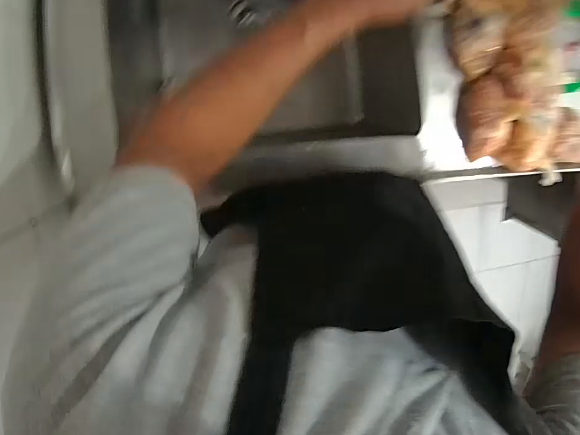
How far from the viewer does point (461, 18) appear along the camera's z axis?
1.370ft

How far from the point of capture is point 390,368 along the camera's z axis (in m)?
0.18

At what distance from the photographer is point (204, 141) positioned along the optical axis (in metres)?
0.32

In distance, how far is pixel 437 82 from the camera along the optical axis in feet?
1.50

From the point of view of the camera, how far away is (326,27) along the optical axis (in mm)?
297

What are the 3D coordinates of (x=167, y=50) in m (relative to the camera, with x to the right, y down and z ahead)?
(-0.248, -0.345, 0.692)

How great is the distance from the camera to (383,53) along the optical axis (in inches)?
28.43

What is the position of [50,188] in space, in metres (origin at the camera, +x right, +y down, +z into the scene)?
(-0.330, -0.041, 0.445)

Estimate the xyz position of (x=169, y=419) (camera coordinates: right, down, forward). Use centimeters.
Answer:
(-4.9, 8.4, 13.5)

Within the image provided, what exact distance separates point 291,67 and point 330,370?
0.25 m

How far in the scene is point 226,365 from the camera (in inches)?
6.28

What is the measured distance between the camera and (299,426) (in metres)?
0.14

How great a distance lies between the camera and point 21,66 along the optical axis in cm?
39.8
